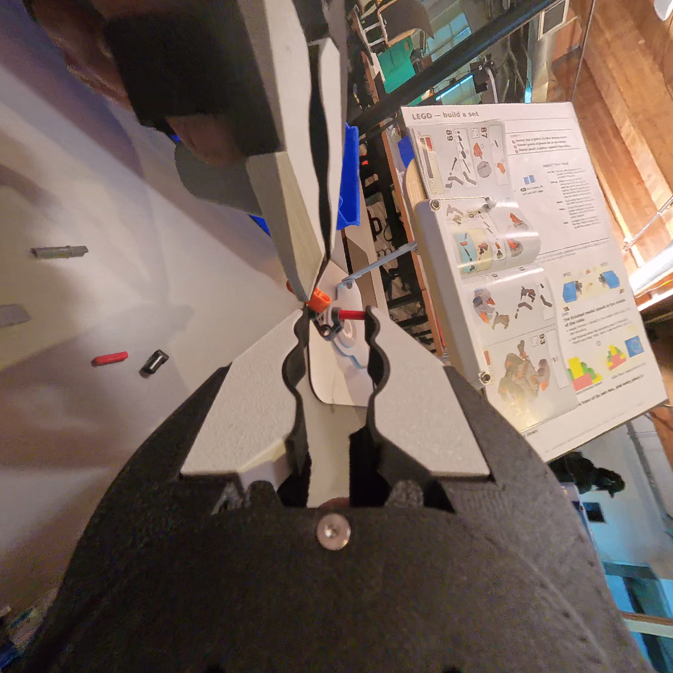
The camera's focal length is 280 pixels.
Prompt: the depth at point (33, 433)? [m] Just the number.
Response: 0.136

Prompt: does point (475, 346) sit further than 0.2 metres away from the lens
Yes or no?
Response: yes

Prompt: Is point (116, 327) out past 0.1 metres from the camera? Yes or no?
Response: yes

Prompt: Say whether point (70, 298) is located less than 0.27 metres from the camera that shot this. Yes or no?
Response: yes

